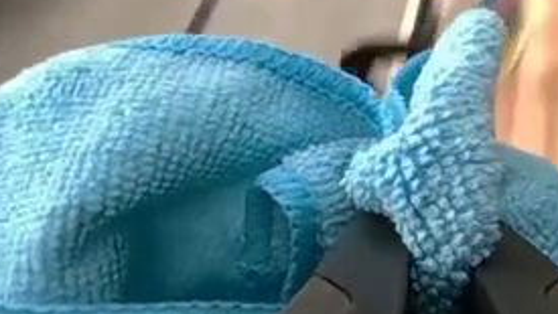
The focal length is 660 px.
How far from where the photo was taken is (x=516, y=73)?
632 mm

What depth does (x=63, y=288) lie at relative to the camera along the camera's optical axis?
0.335 feet

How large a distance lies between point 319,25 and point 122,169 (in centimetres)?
217.4

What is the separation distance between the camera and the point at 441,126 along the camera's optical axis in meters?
0.087

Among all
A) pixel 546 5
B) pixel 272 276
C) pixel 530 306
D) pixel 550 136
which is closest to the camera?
pixel 530 306

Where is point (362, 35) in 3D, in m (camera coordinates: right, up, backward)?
(0.273, 0.395, -2.098)

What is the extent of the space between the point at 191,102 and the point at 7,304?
39 millimetres

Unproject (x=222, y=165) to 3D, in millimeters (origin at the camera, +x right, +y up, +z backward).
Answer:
(-9, -1, -109)

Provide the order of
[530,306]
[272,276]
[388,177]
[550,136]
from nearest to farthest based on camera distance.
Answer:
[530,306] < [388,177] < [272,276] < [550,136]

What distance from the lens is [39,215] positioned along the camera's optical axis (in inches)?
4.16

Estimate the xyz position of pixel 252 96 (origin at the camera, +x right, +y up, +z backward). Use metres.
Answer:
(-0.004, 0.010, -0.113)

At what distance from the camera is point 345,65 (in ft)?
2.265

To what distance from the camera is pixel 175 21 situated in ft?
8.577

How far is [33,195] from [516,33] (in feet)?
1.951

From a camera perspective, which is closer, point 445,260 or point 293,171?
point 445,260

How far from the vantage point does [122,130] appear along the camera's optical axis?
0.353 feet

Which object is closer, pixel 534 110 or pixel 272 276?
pixel 272 276

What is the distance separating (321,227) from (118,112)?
3.9cm

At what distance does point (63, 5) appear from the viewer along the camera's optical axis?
3.105 metres

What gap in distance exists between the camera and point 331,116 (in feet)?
0.374

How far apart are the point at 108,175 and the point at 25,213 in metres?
0.014

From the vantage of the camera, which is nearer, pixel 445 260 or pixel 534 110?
pixel 445 260

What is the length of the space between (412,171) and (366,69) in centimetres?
61.6
